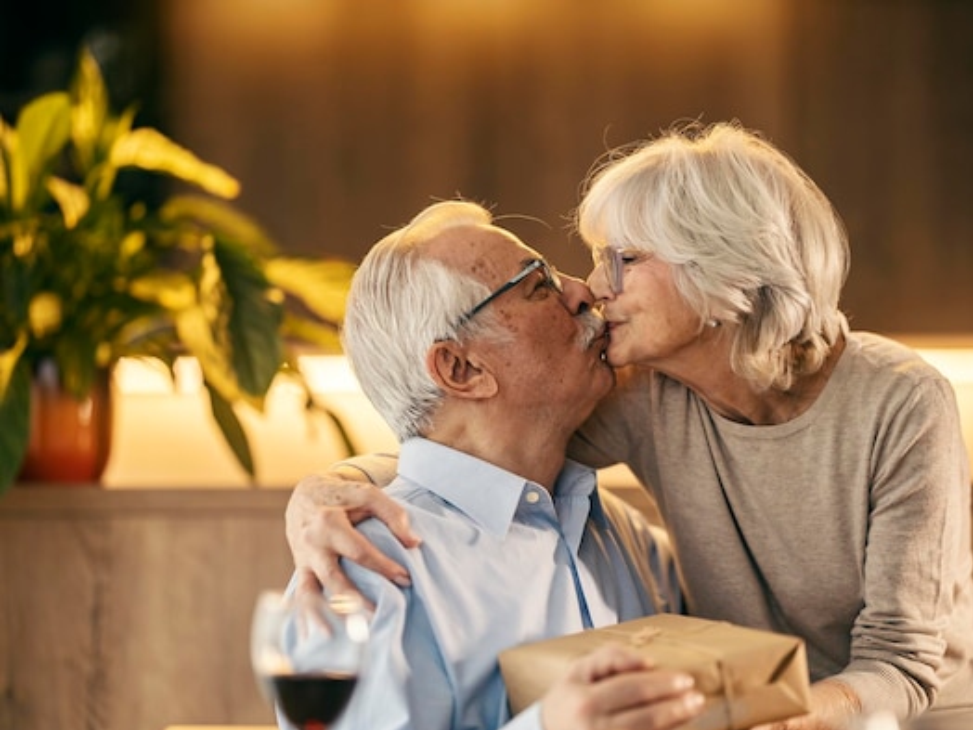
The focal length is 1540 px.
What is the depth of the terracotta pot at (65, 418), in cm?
325.6
